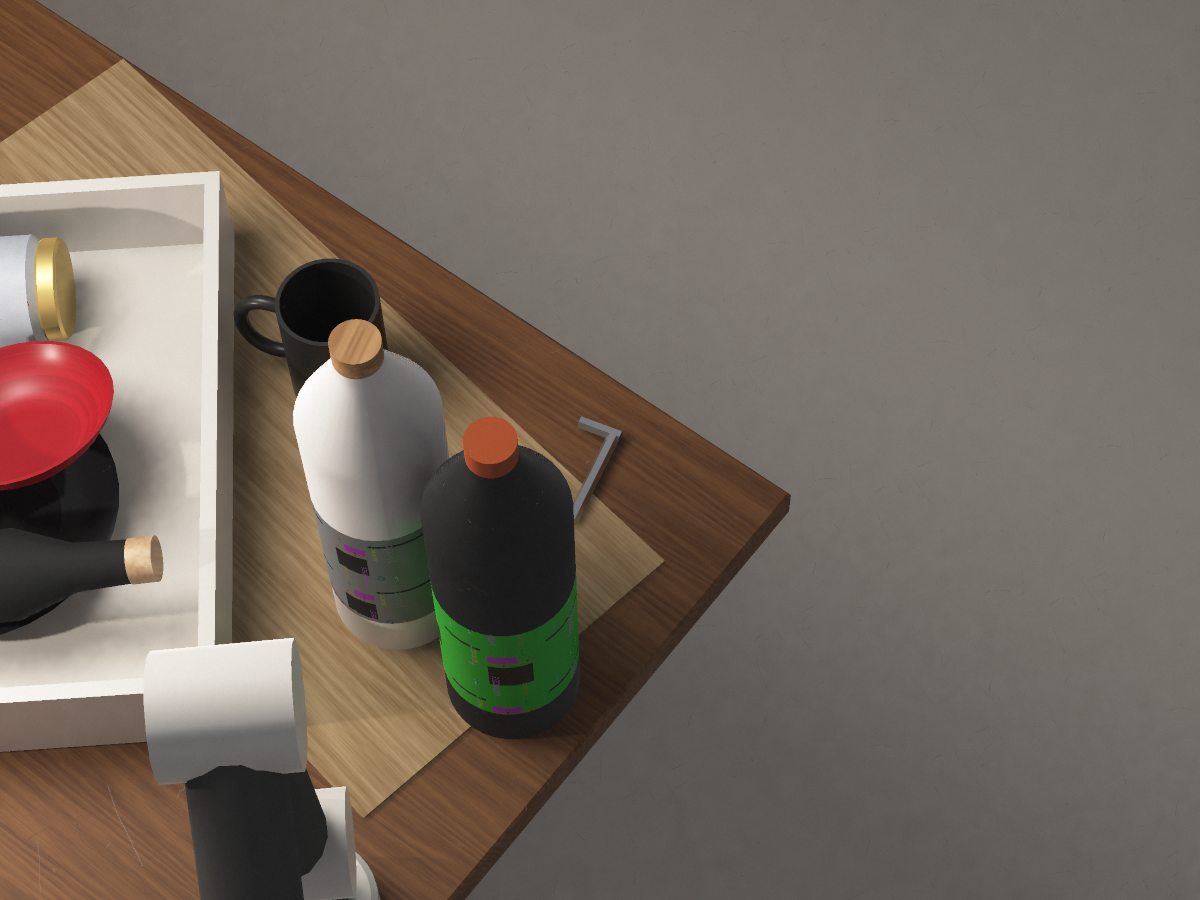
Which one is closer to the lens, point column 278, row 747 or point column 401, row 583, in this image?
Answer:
Point column 278, row 747 sits closer.
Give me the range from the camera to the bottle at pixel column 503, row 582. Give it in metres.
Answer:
1.35 meters.
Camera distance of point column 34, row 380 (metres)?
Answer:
I'd estimate 1.62 meters.
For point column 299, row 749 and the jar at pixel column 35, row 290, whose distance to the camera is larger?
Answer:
The jar at pixel column 35, row 290 is more distant.
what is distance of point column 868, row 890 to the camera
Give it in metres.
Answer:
About 2.38 meters from the camera.
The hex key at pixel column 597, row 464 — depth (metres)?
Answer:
I'd say 1.64 meters.
